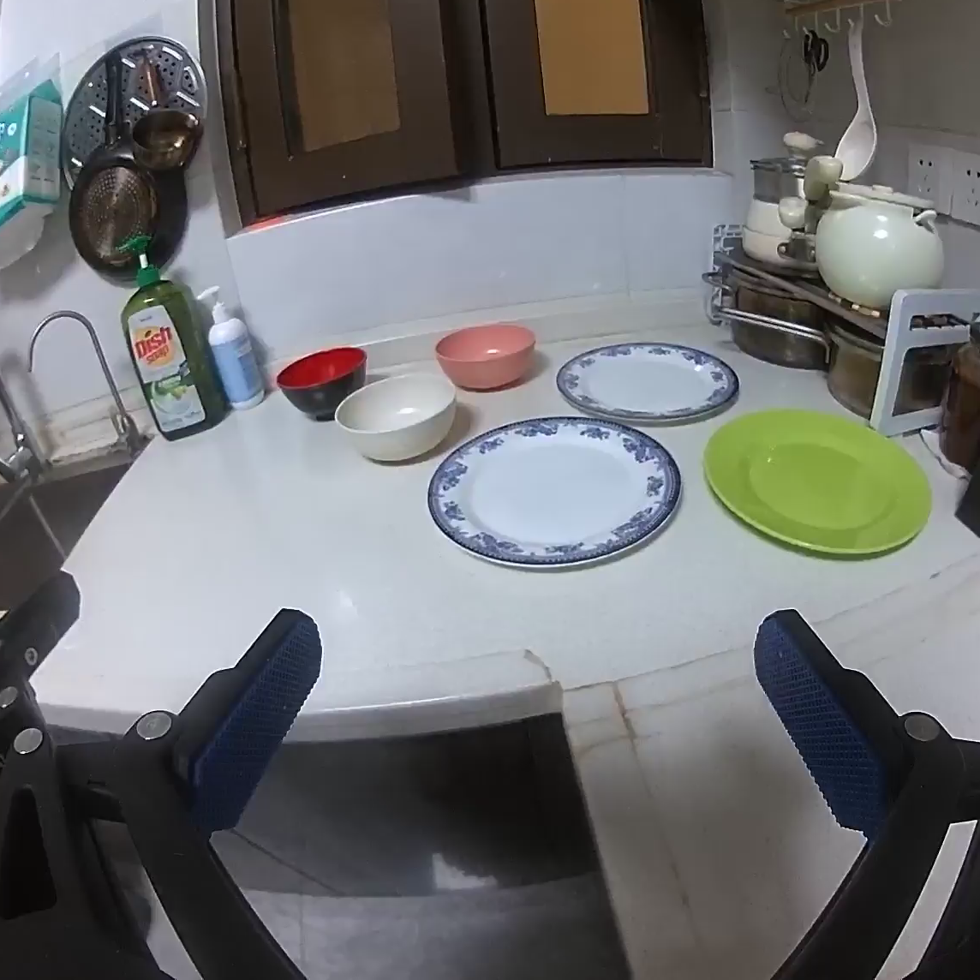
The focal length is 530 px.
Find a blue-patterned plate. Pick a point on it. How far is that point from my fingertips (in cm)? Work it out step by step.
Where the fingertips would meet: at (543, 601), depth ≈ 12.9 cm
Blue-patterned plate: at (565, 490), depth ≈ 46.1 cm
Ahead = object depth - fingertip depth = 46.1 - 12.9 = 33.2 cm
Right of the fingertips ≈ 2.2 cm
Down from the fingertips ≈ -0.6 cm
Total distance = √(ahead² + right² + down²) = √(33.2² + 2.2² + (-0.6)²) = 33.3 cm
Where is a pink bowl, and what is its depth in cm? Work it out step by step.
Location: (466, 367)
Edge pixels: (439, 364), (533, 350)
Apparent size = √((533 - 439)² + (364 - 350)²) = 95 px
Real size ≈ 11.3 cm
Depth = focal length × real size / apparent size = 530 × 11.3 / 95 = 63.0 cm
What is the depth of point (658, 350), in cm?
69.0
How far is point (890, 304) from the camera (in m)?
0.44
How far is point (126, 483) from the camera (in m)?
0.54
